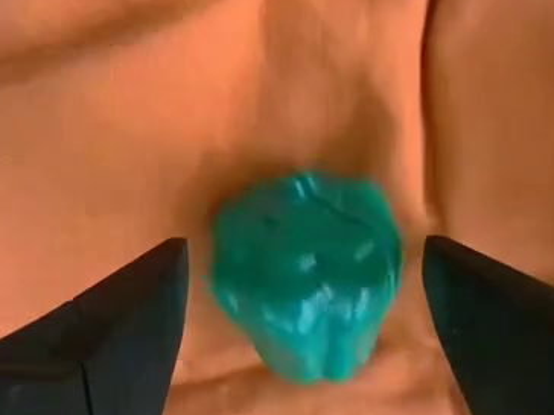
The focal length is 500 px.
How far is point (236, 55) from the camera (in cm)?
11.5
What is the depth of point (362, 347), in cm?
11.9
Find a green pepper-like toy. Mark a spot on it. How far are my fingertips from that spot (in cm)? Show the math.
Where the fingertips would meet: at (314, 255), depth ≈ 10.9 cm
Green pepper-like toy: at (305, 271), depth ≈ 10.8 cm
Forward = object depth - fingertip depth = 10.8 - 10.9 = -0.1 cm
Right of the fingertips ≈ -0.2 cm
Down from the fingertips ≈ 0.3 cm
Total distance = √(forward² + right² + down²) = √((-0.1)² + (-0.2)² + 0.3²) = 0.4 cm
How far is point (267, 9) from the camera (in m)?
0.114
